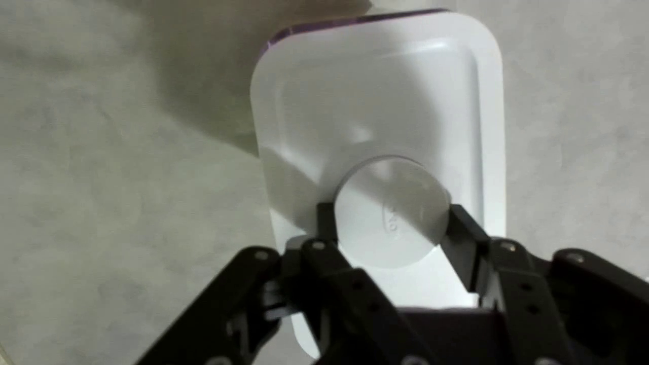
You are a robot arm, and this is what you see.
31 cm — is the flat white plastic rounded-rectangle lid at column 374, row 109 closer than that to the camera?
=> Yes.
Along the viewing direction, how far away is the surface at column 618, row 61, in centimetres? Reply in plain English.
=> 33.8 cm or so.
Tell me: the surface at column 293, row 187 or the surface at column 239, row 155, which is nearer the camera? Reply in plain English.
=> The surface at column 293, row 187.
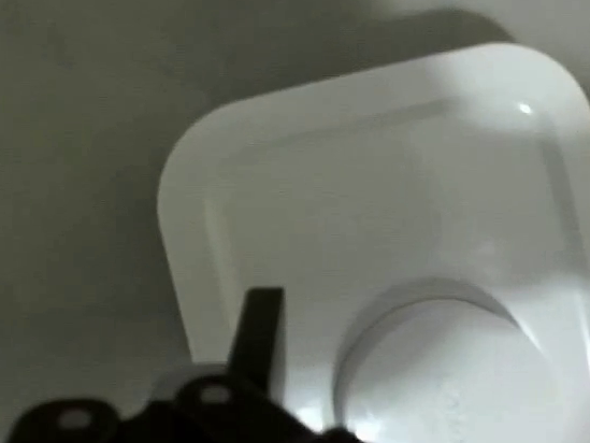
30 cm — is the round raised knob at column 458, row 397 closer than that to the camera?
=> Yes.
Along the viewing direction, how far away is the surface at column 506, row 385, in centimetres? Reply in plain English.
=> 18.4 cm or so.
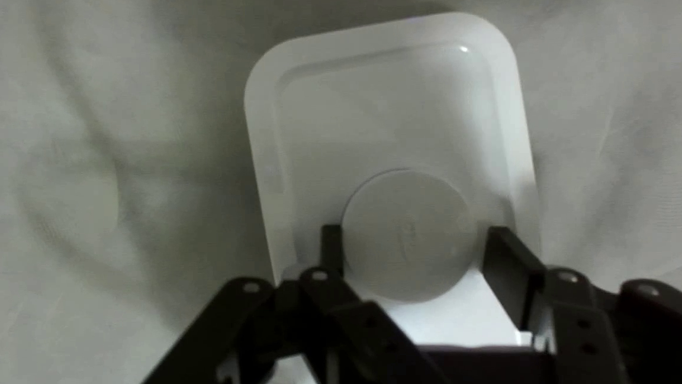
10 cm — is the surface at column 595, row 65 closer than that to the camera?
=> No.
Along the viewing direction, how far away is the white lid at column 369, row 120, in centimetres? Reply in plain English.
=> 17.7 cm or so.
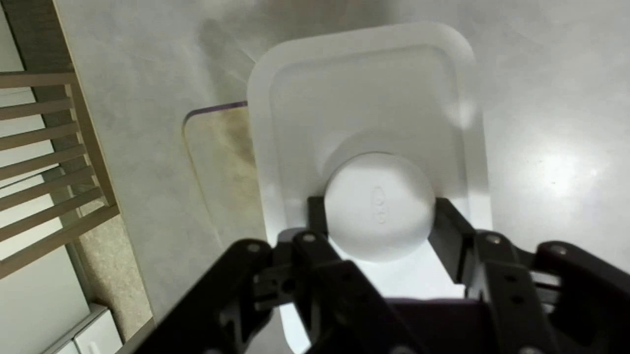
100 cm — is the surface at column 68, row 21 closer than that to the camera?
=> Yes.
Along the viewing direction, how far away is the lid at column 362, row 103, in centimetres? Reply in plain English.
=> 17.1 cm or so.
